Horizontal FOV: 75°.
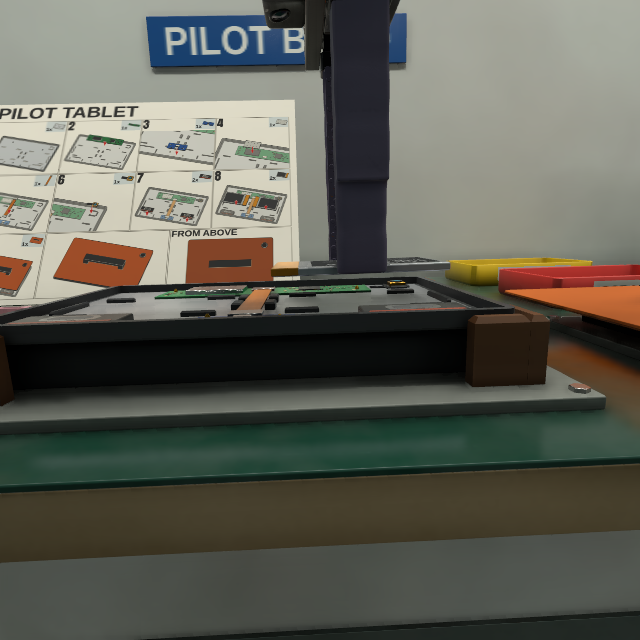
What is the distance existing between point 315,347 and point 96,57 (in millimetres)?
706

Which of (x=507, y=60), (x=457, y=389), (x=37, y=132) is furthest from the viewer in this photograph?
(x=507, y=60)

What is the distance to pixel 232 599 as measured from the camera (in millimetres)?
840

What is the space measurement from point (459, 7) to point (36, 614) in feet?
4.40

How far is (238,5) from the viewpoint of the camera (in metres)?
0.64

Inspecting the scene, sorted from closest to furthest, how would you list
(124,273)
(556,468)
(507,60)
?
(556,468) → (124,273) → (507,60)

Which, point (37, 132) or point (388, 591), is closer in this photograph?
point (37, 132)

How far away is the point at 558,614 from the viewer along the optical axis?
87.6 cm

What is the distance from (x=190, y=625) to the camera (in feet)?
2.78

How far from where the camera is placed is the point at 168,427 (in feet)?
0.53

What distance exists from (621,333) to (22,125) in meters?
0.72

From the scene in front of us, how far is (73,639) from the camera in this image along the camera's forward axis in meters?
0.84

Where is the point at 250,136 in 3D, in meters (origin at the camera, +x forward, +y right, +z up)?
(0.568, -0.095, 0.250)

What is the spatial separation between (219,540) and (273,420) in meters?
0.04

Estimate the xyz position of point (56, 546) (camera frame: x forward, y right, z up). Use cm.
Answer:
(13.2, -8.4, -7.2)

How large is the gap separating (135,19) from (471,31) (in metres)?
0.52

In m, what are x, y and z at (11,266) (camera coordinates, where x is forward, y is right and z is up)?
(0.499, -0.369, 0.064)

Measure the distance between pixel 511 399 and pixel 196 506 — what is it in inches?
4.85

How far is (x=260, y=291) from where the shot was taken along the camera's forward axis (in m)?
0.28

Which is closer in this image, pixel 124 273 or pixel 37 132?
pixel 124 273

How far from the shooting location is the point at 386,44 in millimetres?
183

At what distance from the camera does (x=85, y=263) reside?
1.646 ft

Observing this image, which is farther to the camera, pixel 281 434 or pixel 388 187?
pixel 388 187
